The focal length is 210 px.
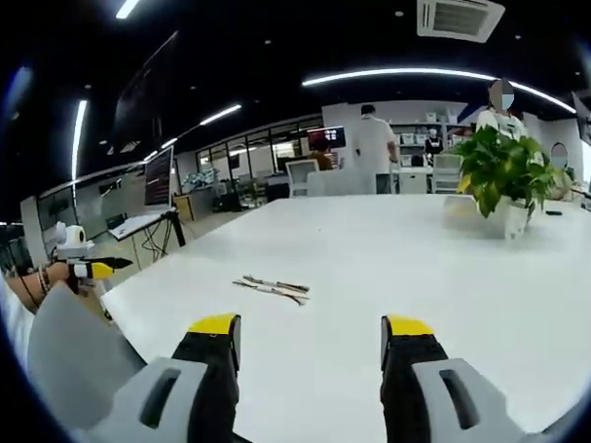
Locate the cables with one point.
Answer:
(270, 289)

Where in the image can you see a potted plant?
[500, 171]

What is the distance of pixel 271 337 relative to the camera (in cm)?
26.3

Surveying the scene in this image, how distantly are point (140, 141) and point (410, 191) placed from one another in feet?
21.00

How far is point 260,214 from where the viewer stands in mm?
1041

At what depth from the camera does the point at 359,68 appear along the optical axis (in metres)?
3.08

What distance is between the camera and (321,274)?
0.41 m

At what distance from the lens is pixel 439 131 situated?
4.08 metres

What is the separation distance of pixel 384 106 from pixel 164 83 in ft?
17.20

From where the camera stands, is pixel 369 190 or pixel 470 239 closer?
pixel 470 239

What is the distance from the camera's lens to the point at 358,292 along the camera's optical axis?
33.2 cm

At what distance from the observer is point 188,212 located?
4.73 meters

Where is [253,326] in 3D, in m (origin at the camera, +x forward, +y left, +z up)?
(0.289, 0.068, -0.165)

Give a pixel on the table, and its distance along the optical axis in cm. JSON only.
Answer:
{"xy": [455, 274], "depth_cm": 30.2}

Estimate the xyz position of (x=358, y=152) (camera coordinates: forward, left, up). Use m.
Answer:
(2.513, -0.823, 0.918)

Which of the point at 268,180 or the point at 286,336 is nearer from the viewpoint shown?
the point at 286,336

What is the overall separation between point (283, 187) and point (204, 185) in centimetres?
239.6

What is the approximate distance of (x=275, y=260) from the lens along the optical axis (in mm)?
507

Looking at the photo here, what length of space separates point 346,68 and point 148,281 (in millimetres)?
4425

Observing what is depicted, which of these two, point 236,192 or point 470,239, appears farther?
point 236,192
